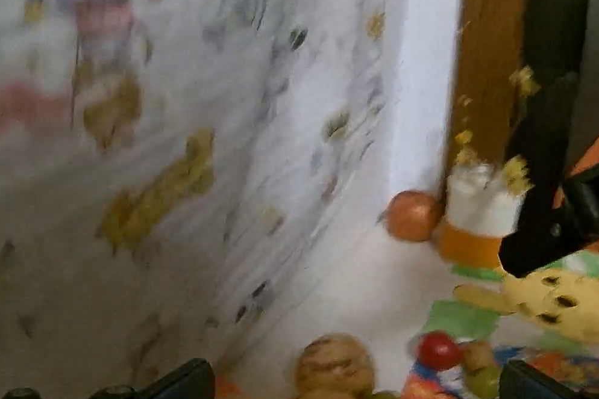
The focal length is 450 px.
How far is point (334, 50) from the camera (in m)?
0.305
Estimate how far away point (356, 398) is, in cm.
25.0
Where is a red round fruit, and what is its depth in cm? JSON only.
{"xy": [437, 349], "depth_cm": 33.2}
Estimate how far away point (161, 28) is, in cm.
14.9
